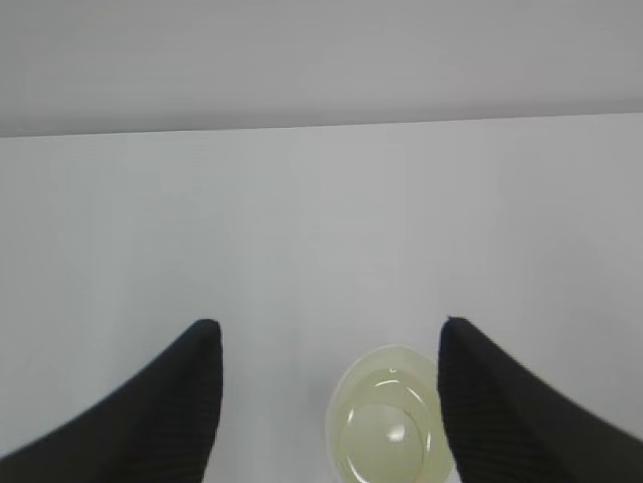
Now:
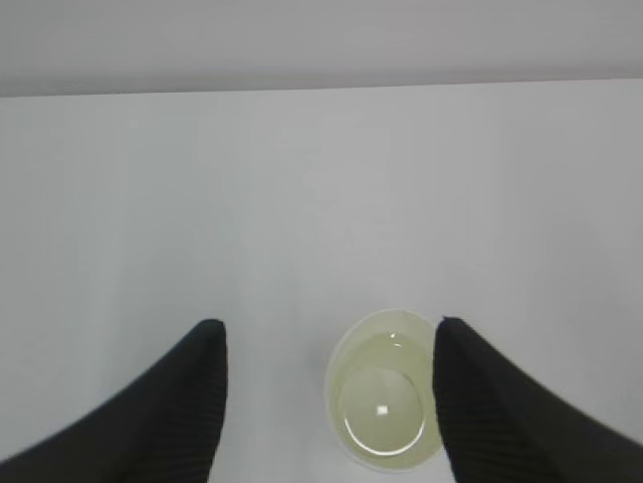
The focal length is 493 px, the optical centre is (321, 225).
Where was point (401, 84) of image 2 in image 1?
[399, 122]
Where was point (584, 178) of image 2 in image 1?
[579, 214]
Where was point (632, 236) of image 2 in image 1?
[628, 272]
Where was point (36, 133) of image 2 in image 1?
[46, 171]
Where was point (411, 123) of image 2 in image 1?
[409, 160]
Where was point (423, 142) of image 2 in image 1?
[421, 179]
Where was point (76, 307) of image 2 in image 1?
[81, 342]
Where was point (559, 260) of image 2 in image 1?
[556, 295]
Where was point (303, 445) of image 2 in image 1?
out of view
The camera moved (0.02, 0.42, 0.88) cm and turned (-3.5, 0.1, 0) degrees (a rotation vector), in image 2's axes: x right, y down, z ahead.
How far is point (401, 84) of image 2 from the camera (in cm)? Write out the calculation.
Same point in image 1: (399, 122)
Lens distortion: small
With the camera's turn undone = (399, 122) rotated by (3.5, -0.1, 0) degrees = (399, 90)
Shift in y = 90 − 84 = 6 px, too small to triangulate
Depth ≈ 51.3 cm
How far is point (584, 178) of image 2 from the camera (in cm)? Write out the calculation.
Same point in image 1: (579, 214)
Lens distortion: small
With the camera's turn undone = (579, 214) rotated by (3.5, -0.1, 0) degrees = (579, 184)
Shift in y = 184 − 178 = 6 px, too small to triangulate
Depth ≈ 42.6 cm
